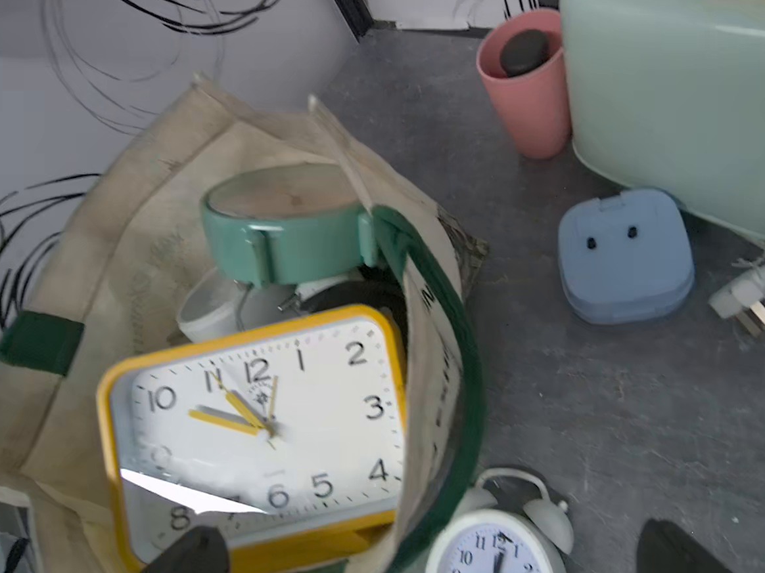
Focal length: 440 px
Switching this landscape shot to portrait by rotating it 90 degrees to the right, is the blue compact near (625, 264) above or below the alarm clock near (262, 417)?
Options: below | above
below

To crop this photo so the alarm clock near (262, 417) is cut out but the blue compact near (625, 264) stays in, which side should be trimmed: right or left?
Options: right | left
left

